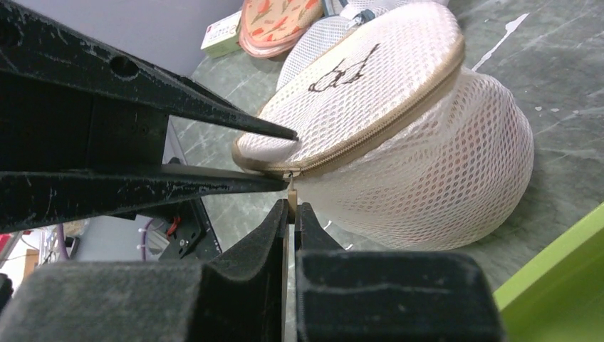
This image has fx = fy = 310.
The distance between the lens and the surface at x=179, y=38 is 24.8 inches.
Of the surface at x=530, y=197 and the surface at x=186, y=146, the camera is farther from the surface at x=186, y=146.
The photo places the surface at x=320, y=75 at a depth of 7.0 inches.
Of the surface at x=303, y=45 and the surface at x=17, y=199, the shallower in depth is the surface at x=17, y=199.
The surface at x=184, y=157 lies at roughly 22.6 inches from the camera.
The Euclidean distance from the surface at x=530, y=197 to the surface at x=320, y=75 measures 7.5 inches.
